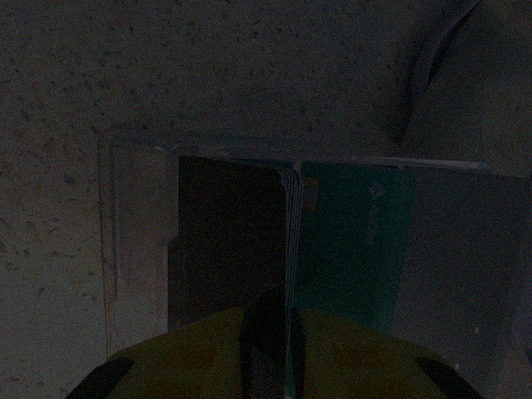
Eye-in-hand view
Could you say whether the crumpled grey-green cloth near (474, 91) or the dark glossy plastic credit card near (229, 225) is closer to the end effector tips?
the dark glossy plastic credit card

